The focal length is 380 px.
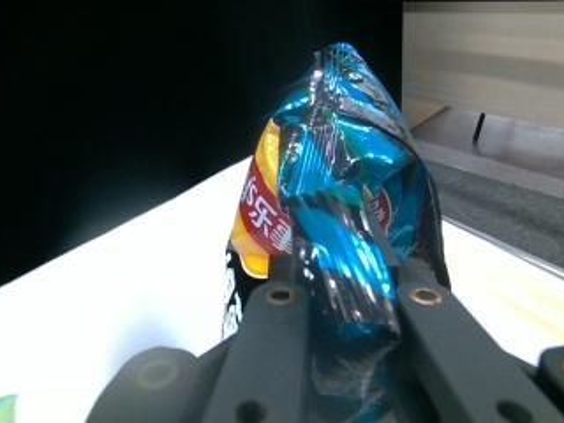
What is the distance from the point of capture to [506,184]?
54.97 inches

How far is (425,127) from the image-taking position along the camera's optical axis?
6.057 ft

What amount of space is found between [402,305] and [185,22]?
3.929 ft

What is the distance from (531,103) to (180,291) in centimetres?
132.4

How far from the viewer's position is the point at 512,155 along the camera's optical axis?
4.990 feet

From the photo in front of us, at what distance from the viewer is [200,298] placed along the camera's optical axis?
353mm

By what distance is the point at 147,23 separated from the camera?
1.039m

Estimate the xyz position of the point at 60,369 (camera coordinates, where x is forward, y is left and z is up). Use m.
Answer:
(0.326, 0.186, -0.133)

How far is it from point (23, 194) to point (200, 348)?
3.182ft

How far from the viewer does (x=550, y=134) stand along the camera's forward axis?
1.562 metres

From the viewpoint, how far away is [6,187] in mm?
1011

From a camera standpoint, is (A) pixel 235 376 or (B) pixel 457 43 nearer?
(A) pixel 235 376

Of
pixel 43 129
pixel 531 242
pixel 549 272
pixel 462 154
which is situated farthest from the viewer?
pixel 462 154

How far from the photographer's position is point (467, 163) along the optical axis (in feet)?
5.100

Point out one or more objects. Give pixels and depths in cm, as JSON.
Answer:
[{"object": "chip bag", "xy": [337, 219], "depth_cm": 8.6}]

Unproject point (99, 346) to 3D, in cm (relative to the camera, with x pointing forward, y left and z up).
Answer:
(33.7, 15.8, -11.7)

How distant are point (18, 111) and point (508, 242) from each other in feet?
4.716

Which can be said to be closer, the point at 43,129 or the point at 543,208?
the point at 43,129
